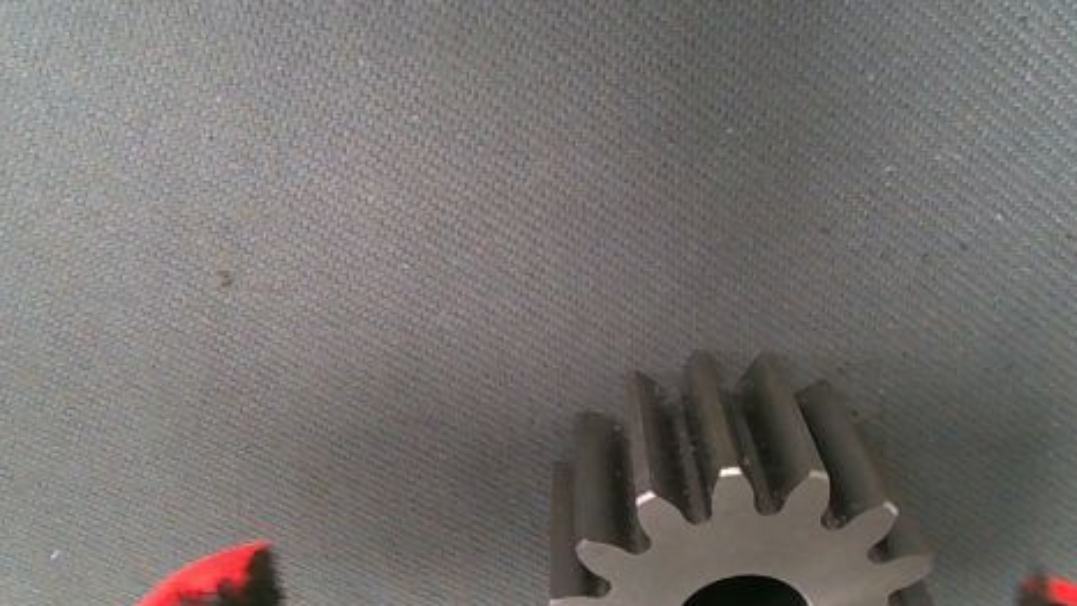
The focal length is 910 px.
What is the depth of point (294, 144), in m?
0.099
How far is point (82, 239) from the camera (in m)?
0.104
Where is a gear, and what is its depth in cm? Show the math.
Pixel: (738, 565)
Edges: (553, 555), (930, 555)
Span in pixels = 930 - 553 = 377 px
True span: about 4.1 cm
Distance from the camera = focal length * true span / span in pixels = 910 * 4.1 / 377 = 9.9 cm
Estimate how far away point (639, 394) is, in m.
0.108
